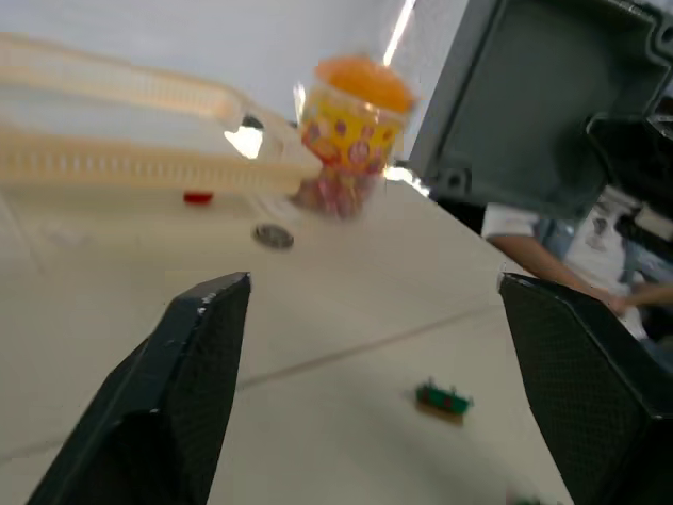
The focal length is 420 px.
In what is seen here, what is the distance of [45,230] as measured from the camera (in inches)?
13.86

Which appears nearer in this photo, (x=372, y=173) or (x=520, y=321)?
(x=520, y=321)

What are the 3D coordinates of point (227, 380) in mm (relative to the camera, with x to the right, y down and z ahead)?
(-22, 26, 83)

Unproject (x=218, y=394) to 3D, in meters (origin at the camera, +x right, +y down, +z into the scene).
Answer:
(-0.022, 0.026, 0.078)

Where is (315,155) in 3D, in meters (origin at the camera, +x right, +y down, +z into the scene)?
(-0.028, -0.131, 0.564)

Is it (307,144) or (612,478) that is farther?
(307,144)

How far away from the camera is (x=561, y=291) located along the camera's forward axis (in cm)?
8.0

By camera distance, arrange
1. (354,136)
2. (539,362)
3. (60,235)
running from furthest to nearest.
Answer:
(354,136) → (60,235) → (539,362)

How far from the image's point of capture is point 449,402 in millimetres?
343

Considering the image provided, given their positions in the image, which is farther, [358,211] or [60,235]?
[358,211]

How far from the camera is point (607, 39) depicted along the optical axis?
3.010 ft

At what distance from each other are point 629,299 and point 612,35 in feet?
2.002

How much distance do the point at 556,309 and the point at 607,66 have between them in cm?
111.3

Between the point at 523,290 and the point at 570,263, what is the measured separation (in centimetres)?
114.7

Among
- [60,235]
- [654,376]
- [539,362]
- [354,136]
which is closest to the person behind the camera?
[654,376]

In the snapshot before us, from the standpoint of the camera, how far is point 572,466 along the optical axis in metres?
0.071

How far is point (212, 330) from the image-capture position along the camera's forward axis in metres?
0.074

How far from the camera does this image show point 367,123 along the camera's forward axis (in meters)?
0.549

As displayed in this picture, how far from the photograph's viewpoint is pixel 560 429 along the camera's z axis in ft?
0.243

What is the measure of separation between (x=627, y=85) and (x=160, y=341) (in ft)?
3.816

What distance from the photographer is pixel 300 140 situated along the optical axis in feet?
1.897

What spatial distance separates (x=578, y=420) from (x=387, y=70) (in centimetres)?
58.9
